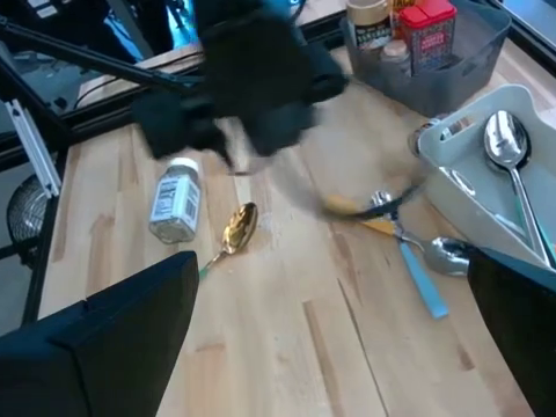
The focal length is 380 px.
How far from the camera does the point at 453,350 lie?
1.072ft

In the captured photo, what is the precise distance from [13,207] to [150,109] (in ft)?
3.601

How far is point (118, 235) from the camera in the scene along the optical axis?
523mm

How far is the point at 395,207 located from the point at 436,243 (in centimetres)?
6.5

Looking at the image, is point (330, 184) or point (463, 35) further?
point (463, 35)

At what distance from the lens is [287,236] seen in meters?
0.446

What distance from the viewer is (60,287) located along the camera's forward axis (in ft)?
1.639

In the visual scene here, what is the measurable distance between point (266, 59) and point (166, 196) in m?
0.311

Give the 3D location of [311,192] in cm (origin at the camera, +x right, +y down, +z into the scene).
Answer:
(4.2, -2.0, 47.2)

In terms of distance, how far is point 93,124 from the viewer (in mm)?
675

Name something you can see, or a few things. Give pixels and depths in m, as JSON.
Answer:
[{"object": "blue-handled utensil", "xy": [422, 282], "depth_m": 0.362}]

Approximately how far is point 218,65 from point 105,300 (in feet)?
0.517

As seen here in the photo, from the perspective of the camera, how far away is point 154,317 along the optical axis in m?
0.083

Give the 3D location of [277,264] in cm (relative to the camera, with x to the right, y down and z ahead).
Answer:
(0.0, 6.3, 42.9)

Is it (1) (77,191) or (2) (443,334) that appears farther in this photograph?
(1) (77,191)

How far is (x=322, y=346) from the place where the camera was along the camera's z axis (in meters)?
0.363

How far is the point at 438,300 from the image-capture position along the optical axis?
34.4 centimetres

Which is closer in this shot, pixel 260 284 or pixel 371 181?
pixel 260 284
